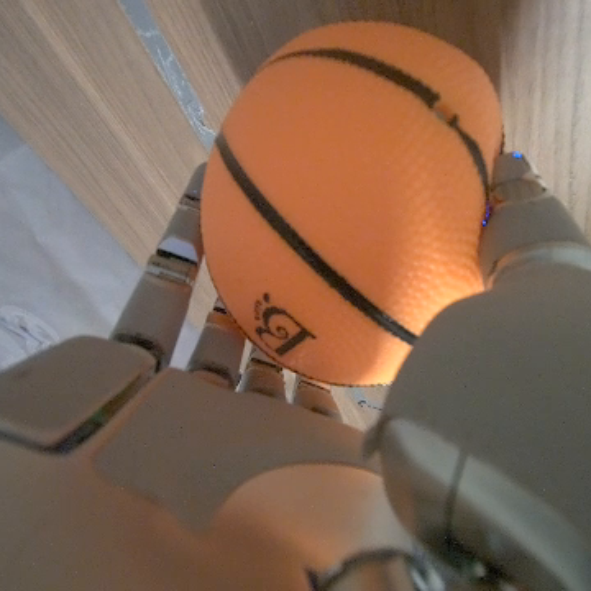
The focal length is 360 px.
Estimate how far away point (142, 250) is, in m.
0.455
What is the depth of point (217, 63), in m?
0.203
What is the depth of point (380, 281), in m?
0.092
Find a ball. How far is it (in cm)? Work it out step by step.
Position in the image: (343, 196)
Edges: (203, 184), (483, 219)
Size in pixels = sqrt((483 - 203)^2 + (219 - 184)^2) = 282 px
True size: about 7.8 cm
Depth = focal length * true size / size in pixels = 360 * 7.8 / 282 = 10.0 cm
